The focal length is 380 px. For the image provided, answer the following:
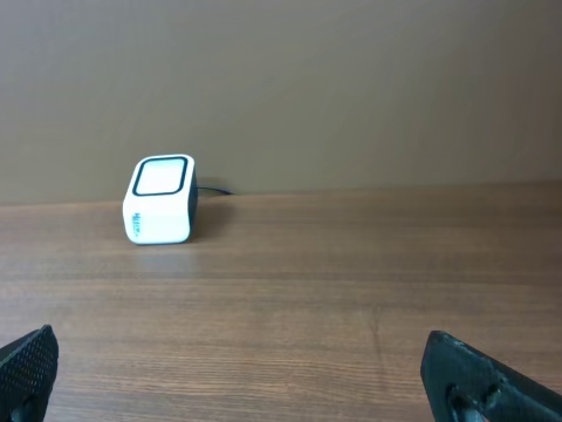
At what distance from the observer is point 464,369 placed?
0.270 ft

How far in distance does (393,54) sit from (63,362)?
21.49 inches

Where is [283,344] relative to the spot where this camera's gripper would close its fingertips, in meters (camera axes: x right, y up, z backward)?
(0.012, -0.085, -0.248)

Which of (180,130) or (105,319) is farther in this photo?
(180,130)

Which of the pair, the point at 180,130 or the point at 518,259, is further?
the point at 180,130

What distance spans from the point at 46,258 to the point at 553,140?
744 mm

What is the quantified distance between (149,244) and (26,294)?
158 millimetres

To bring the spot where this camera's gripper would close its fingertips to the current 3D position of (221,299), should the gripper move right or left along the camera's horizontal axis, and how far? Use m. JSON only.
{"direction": "left", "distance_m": 0.053}

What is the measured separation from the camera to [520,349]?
331 mm

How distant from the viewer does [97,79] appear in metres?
0.556

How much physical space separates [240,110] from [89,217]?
0.300 m

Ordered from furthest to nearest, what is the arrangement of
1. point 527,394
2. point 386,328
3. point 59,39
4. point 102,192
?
point 102,192
point 59,39
point 386,328
point 527,394

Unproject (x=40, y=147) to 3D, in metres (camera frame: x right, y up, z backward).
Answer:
(-0.411, 0.109, -0.605)

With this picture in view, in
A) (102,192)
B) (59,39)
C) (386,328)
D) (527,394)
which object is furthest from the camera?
(102,192)

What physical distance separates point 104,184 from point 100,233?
0.130 metres

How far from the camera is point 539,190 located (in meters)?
0.599

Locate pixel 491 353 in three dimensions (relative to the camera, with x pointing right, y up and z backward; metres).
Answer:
(0.171, -0.116, -0.329)

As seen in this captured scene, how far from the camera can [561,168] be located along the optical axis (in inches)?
24.25

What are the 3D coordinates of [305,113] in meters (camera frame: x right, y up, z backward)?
(0.035, 0.147, -0.579)

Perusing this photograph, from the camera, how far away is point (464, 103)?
22.58 inches

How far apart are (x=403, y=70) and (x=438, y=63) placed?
46mm

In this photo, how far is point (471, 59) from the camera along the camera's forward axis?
1.793 feet

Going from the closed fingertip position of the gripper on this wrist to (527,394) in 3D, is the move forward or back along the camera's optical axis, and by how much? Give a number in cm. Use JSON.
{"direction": "back", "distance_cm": 2.7}

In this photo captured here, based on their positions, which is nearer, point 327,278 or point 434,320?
point 434,320

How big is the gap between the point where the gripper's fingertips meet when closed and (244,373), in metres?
0.242

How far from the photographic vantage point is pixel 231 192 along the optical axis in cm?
64.1

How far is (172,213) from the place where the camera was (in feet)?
1.595
